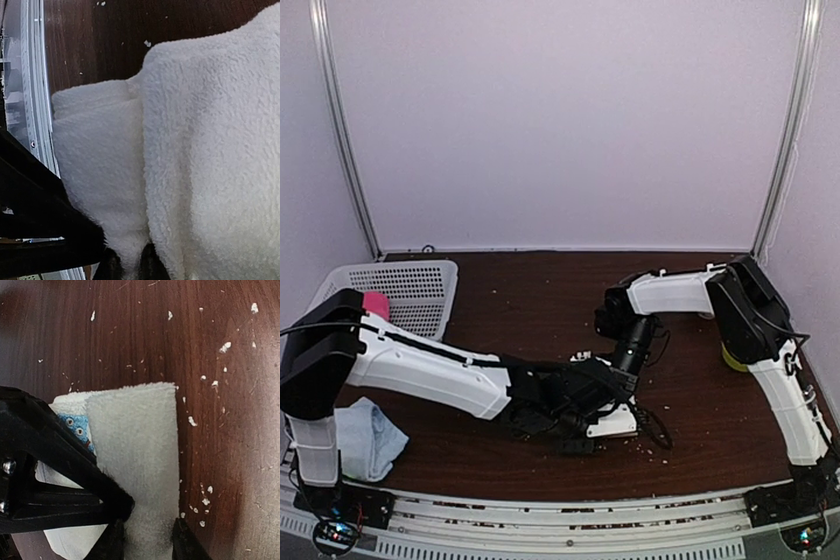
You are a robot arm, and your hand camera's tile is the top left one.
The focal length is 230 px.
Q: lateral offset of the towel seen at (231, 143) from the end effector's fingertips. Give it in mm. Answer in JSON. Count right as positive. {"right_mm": 28}
